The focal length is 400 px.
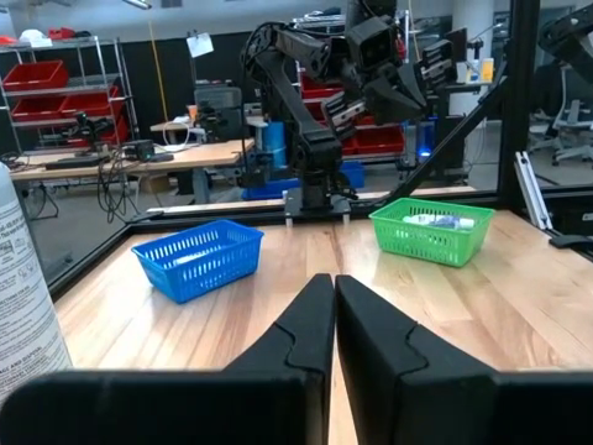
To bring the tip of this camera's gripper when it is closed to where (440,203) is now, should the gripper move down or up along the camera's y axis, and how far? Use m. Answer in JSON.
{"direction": "up", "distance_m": 0.050}

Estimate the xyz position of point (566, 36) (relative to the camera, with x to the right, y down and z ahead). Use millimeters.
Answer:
(502, -345, 736)

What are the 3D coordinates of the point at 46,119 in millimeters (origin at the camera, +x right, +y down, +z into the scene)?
(-2355, -971, 3756)

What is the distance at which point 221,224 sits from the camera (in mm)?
631

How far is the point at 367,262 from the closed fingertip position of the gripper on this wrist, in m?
0.477

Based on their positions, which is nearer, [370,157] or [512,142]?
[512,142]

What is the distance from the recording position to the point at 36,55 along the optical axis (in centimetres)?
376.6

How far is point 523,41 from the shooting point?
0.651 metres

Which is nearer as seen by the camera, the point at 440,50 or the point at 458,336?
the point at 458,336

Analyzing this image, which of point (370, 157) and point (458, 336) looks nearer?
point (458, 336)

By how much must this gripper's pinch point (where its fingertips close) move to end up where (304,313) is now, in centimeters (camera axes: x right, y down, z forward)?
(-0.9, -0.2, -2.9)

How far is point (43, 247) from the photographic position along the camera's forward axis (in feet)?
10.638

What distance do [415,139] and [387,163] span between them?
15.93 inches

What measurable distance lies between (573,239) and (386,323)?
63.0 cm

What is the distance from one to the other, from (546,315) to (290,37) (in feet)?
1.877

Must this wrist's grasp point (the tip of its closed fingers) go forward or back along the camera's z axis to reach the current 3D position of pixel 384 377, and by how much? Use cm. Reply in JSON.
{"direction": "back", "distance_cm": 4.5}

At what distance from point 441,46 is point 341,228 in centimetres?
33.5

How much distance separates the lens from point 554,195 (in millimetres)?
740

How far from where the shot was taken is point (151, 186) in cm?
384.4

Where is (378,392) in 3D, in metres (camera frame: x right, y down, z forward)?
(0.014, 0.029, 0.069)

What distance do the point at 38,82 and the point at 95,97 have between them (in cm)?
48.2

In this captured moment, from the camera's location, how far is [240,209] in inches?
32.52

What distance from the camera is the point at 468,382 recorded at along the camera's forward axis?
39 mm

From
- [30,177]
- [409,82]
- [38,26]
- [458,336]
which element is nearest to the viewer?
[458,336]

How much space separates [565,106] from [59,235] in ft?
17.894

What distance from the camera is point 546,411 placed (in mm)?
35

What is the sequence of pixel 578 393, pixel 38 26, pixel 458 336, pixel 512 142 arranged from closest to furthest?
pixel 578 393 < pixel 458 336 < pixel 512 142 < pixel 38 26
